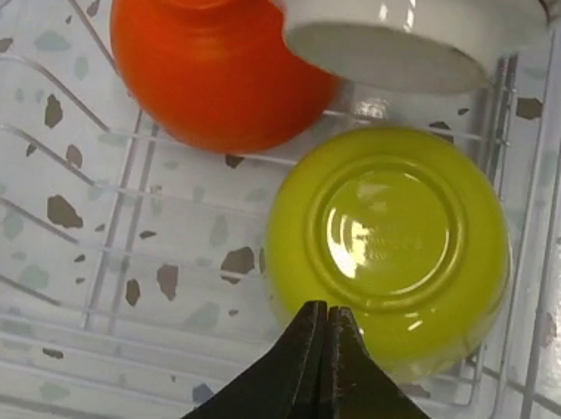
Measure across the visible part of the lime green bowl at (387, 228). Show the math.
Physical size ≈ 9.7 cm
Edges: (280, 188), (501, 302)
Size in pixels = √((501 - 280)² + (302 - 188)²) = 249 px
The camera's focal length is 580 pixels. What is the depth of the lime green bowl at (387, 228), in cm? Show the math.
Distance = focal length · physical size / size in pixels = 580 · 9.7 / 249 = 22.6 cm
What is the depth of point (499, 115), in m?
0.31
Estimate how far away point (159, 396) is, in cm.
29.8
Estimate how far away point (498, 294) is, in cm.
22.1
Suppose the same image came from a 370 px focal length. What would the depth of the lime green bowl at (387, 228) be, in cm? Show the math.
Distance = focal length · physical size / size in pixels = 370 · 9.7 / 249 = 14.4 cm
